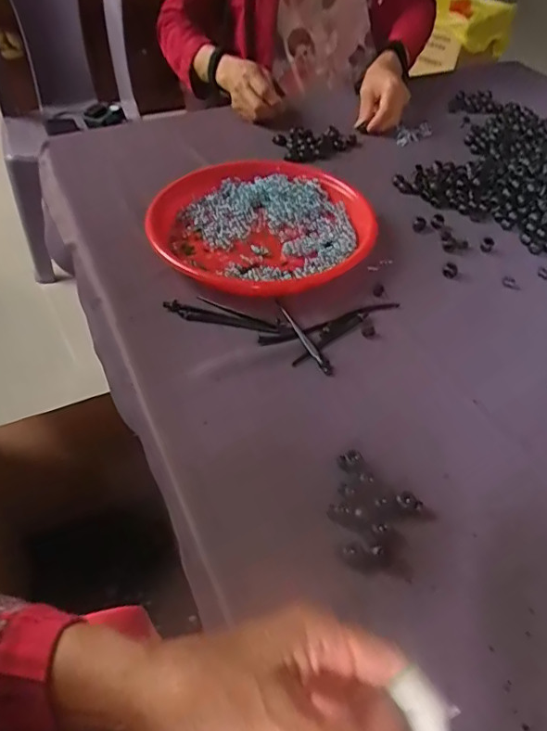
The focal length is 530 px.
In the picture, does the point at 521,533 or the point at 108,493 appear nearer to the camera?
the point at 521,533

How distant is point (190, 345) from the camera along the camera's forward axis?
1.614ft

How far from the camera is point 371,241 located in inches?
22.88

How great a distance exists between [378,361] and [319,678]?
12.08 inches

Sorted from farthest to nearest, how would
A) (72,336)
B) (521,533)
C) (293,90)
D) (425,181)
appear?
(72,336)
(293,90)
(425,181)
(521,533)

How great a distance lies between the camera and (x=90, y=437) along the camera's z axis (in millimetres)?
744

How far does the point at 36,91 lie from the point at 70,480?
1.859 meters

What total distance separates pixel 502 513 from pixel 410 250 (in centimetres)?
32.6

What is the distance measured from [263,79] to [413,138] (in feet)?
0.820

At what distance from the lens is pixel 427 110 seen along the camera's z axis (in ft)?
2.909

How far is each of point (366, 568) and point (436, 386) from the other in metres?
0.192

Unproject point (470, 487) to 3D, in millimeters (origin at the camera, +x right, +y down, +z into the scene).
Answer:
(149, 92, 401)

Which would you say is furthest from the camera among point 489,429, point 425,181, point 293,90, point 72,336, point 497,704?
point 72,336

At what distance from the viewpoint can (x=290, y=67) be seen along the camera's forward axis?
983 mm

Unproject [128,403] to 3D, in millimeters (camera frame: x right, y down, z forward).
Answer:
(-126, 33, 458)

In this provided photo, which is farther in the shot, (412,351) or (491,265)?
(491,265)

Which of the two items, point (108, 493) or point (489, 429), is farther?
point (108, 493)

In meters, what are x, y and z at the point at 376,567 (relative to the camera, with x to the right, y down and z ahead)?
(0.069, 0.135, 0.353)

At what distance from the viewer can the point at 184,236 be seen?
0.607m

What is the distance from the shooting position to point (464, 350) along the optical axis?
50.8cm

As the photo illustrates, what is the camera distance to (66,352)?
1.556 meters

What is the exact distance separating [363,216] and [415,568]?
0.392m

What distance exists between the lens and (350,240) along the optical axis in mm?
603
